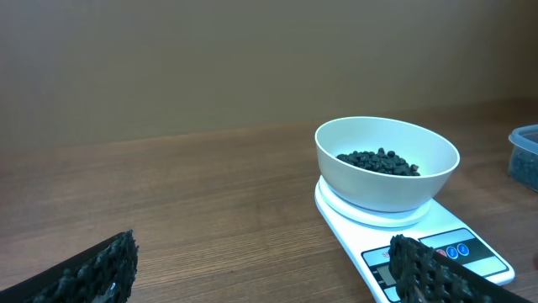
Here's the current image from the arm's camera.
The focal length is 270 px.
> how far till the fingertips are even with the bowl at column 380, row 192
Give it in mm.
166 mm.
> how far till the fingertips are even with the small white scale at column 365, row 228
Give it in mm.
172 mm.
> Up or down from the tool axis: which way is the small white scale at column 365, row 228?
Down.
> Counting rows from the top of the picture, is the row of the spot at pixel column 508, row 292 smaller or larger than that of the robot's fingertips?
Larger.
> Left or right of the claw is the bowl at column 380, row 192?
Right.
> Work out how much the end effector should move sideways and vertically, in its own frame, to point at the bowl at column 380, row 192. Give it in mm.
115 mm right / 90 mm down.
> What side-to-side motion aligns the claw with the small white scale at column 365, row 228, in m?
0.110 m right.
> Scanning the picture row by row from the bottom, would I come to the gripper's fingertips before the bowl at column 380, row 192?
Yes.
